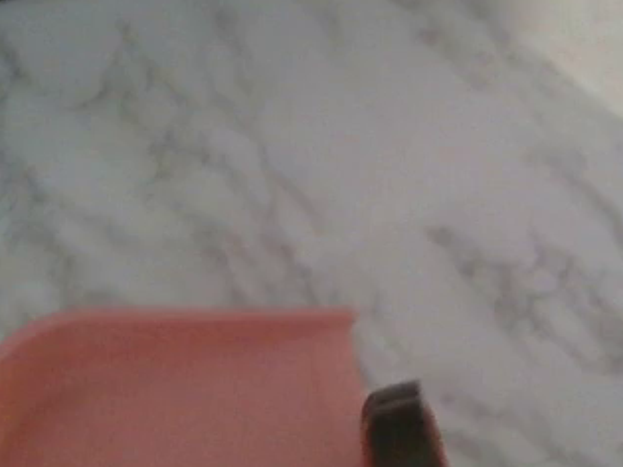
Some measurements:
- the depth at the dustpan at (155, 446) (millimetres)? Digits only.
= 233
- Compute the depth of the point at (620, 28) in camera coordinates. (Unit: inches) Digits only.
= 15.8
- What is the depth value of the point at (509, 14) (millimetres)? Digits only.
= 435
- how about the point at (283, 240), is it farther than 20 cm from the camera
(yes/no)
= yes
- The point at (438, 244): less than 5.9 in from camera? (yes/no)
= no
